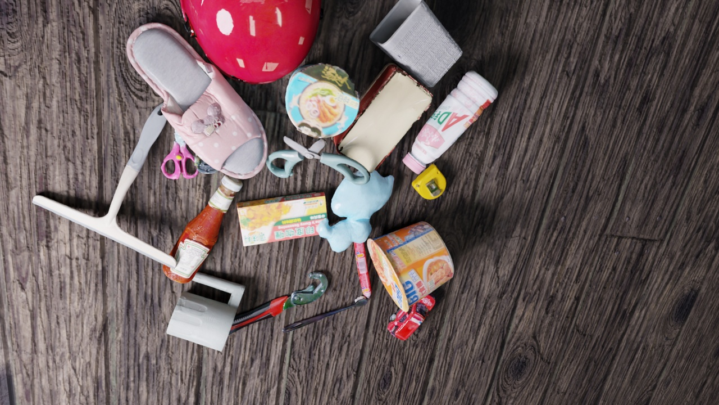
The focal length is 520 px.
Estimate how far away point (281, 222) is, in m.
0.91
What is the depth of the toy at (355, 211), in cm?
93.3
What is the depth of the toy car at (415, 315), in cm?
106.8
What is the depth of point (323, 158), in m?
0.84
